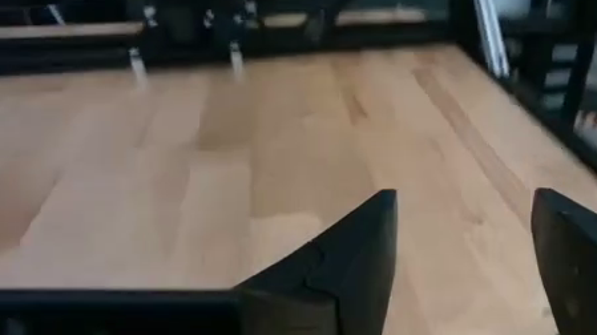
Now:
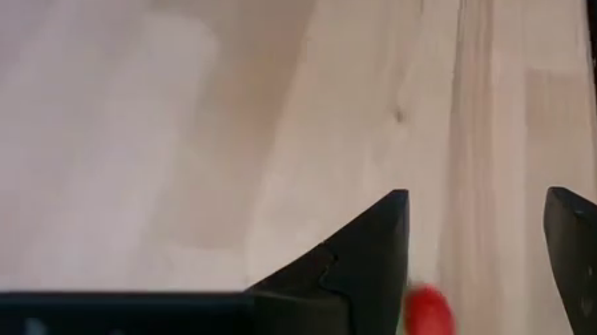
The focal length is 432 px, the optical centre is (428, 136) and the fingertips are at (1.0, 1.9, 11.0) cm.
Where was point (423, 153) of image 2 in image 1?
[511, 236]
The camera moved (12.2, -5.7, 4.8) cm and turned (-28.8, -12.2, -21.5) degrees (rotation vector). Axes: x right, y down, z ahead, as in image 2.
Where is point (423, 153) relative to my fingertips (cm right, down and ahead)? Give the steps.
Same point in image 1: (511, 236)
Lens distortion: small
Corrected for the turn = (511, 236) rotated by (28.8, 12.2, 21.5) degrees = (607, 62)
Disparity in x = 607 - 423 = 184 px
Pixels from centre = 607 - 428 = 179 px
Depth = (focal length * move right - pixels from centre * move ahead) / disparity = (432 * 12.2 - 179 * 4.8) / 184 = (5270.4 - 859.2) / 184 = 4411.2 / 184 = 24.0 cm
Right of the camera = (x - centre x) * depth / focal length = (423 - 428) * 24.0 / 432 = -0.3 cm
Down from the camera = (y - centre y) * depth / focal length = (153 - 136) * 24.0 / 432 = 0.9 cm
From the fingertips = (right, down, depth) - fingertips = (-0.3, 0.9, 24.0) - (1.0, 1.9, 11.0) = (-1.3, -1.0, 13.0) cm
Between the fingers? no
